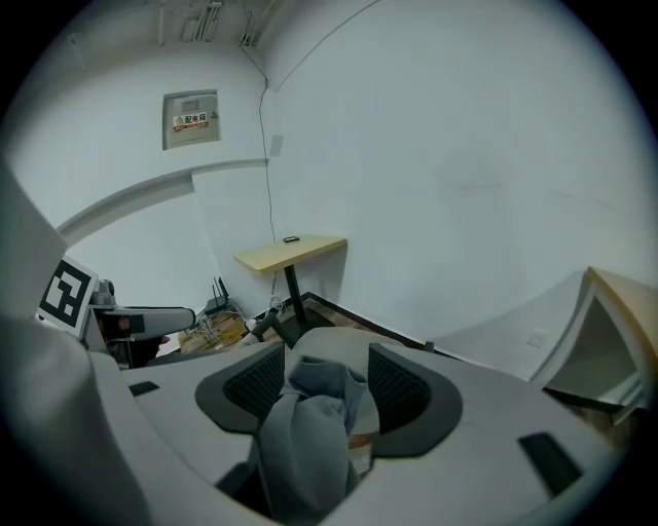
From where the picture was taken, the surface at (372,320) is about 103 cm away.
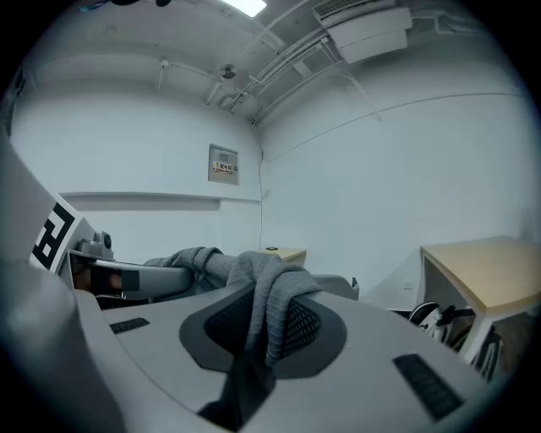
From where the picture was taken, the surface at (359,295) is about 100 cm away.
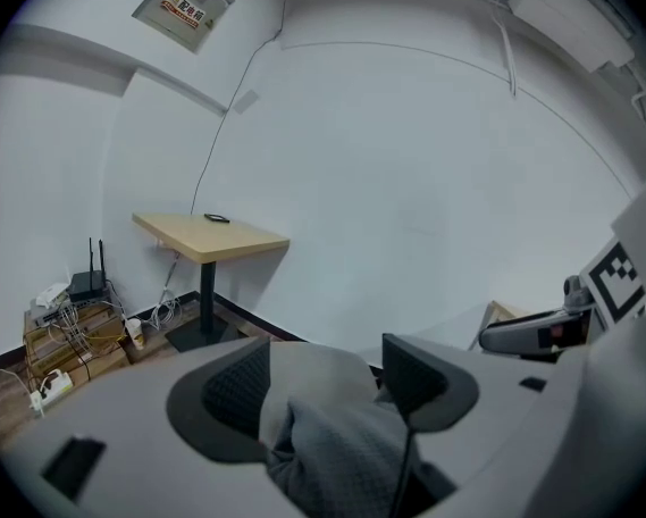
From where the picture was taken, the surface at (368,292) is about 86 cm away.
